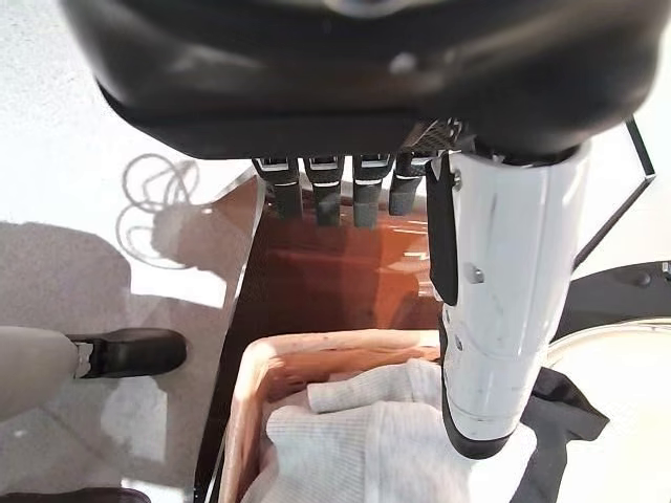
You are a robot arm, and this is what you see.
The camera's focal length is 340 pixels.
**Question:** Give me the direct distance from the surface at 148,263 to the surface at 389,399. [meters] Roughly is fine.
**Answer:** They're about 0.44 m apart.

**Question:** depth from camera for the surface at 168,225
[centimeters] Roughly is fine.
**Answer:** It's about 50 cm away.

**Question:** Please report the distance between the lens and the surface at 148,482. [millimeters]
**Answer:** Estimated at 469 mm.

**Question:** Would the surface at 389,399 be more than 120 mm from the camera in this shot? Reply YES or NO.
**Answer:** YES

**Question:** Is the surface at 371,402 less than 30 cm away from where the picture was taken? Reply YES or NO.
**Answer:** YES

